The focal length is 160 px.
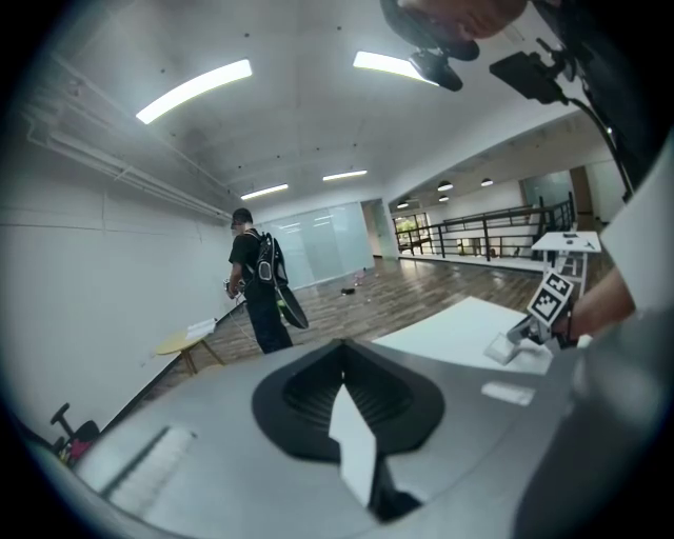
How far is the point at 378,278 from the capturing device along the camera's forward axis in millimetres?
3835

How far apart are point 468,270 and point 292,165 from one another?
4.845 metres

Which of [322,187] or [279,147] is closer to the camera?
[279,147]

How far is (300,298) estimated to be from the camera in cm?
375.5

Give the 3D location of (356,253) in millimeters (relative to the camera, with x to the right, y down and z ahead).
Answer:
(512, -435, 5101)

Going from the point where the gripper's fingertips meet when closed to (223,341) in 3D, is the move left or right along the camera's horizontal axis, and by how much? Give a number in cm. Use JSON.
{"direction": "left", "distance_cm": 196.9}

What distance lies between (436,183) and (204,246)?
6958 millimetres

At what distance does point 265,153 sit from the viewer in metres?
2.990

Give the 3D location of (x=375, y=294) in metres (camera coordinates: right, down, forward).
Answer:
(0.644, 0.511, 2.887)

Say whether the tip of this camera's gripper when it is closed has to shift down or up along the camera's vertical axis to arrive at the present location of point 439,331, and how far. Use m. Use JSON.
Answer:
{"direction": "down", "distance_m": 0.161}

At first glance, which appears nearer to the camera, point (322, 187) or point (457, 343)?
point (457, 343)

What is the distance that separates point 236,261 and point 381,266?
438.2cm

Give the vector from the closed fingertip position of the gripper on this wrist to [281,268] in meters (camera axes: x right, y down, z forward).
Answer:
(-0.527, -0.033, 1.251)

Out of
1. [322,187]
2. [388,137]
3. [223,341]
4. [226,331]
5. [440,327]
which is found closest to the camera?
[440,327]

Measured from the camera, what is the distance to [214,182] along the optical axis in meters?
2.975

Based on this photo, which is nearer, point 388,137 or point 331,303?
point 331,303

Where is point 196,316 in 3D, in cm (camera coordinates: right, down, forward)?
(-272.0, 94.2, 234.3)

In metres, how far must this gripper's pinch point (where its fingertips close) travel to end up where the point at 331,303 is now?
2.953

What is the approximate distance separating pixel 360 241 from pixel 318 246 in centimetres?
137.0

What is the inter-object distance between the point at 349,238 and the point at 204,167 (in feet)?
14.056

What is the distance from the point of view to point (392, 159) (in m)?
4.222

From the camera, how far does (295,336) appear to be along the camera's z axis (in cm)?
206.3

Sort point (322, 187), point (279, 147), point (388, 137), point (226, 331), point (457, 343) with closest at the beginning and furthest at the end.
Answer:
point (457, 343)
point (226, 331)
point (279, 147)
point (388, 137)
point (322, 187)

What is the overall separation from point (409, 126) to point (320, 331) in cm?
485.3

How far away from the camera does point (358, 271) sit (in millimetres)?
4874

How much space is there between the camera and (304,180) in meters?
4.516

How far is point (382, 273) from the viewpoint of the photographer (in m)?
4.207
